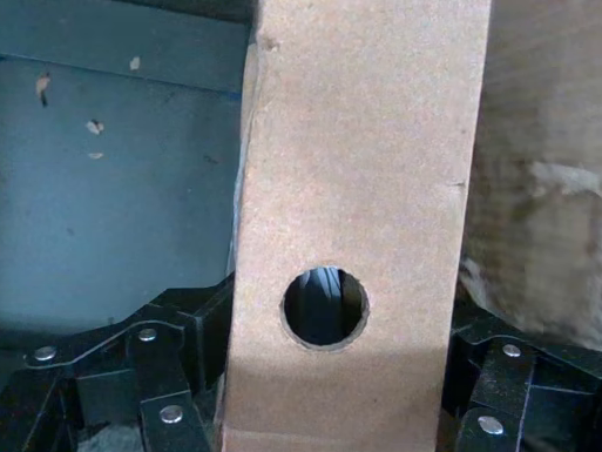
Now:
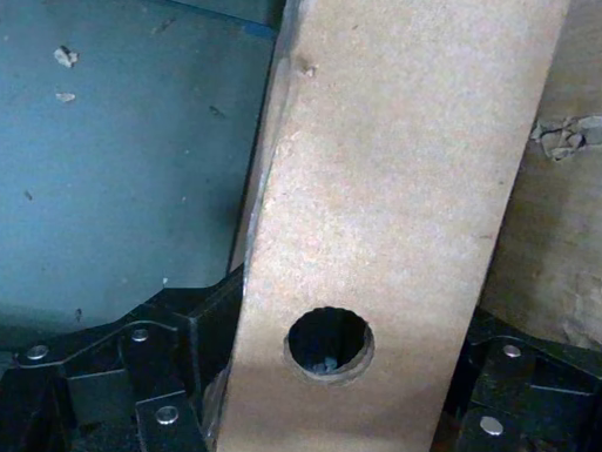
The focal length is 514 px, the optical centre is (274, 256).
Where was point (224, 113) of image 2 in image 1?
[215, 159]
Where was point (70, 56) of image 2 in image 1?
[99, 126]
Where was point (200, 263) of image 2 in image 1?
[205, 274]
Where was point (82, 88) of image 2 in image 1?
[108, 148]
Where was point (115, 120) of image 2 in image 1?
[133, 170]
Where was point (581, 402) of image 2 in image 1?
on the gripper
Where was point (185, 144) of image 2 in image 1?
[187, 185]
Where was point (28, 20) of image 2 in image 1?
[68, 103]
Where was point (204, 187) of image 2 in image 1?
[203, 216]
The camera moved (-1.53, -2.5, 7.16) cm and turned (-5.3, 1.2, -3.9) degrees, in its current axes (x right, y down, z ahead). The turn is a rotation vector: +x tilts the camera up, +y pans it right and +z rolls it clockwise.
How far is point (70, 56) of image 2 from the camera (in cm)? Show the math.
In image 1: (99, 126)
Lens distortion: small
Without the rotation = (99, 126) rotated by (5.3, -1.2, 3.9) degrees = (93, 60)
Disparity in x = 93 − 70 = 23 px
Pixels from centre = 93 − 274 = -181 px
Depth = (focal length × move right − pixels from centre × move ahead) ÷ disparity = (514 × (-1.53) − (-181) × 7.16) ÷ 23 = (-786.42 − (-1295.96)) ÷ 23 = 509.54 ÷ 23 = 22.2 cm
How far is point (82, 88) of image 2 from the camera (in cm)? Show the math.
In image 1: (108, 148)
Lens distortion: small
Without the rotation = (108, 148) rotated by (5.3, -1.2, 3.9) degrees = (101, 84)
Disparity in x = 101 − 82 = 19 px
Pixels from centre = 101 − 274 = -173 px
Depth = (focal length × move right − pixels from centre × move ahead) ÷ disparity = (514 × (-1.53) − (-173) × 7.16) ÷ 19 = (-786.42 − (-1238.68)) ÷ 19 = 452.26 ÷ 19 = 23.8 cm
